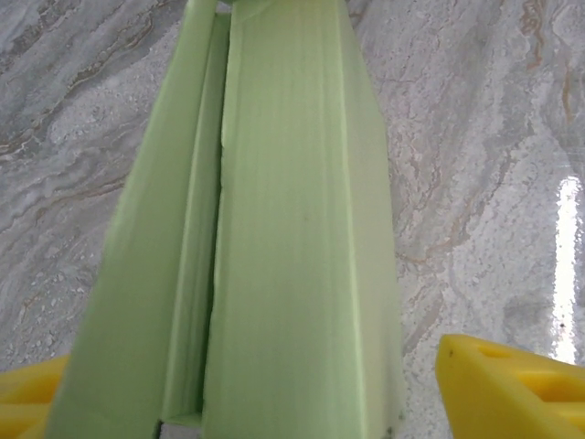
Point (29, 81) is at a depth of 11.9 in.
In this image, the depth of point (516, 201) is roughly 7.2 in.
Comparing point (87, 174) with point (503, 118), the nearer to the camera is point (503, 118).
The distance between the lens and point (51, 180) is 10.2 in.
